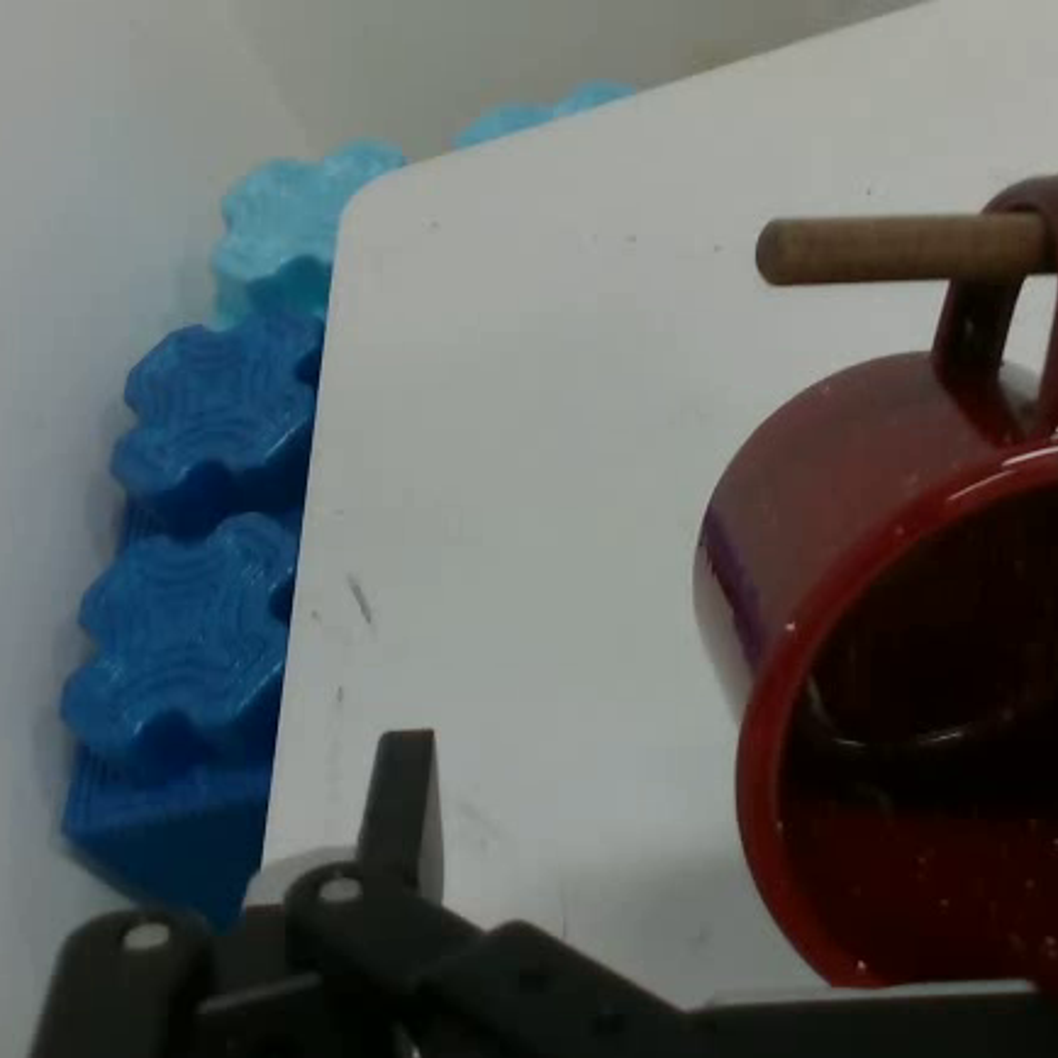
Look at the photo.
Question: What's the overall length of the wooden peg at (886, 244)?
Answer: Around 4.5 centimeters.

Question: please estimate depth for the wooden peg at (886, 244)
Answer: Around 21.6 centimeters.

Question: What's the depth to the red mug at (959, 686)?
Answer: Around 29.4 centimeters.

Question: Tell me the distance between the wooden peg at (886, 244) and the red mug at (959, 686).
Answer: Around 11.0 centimeters.

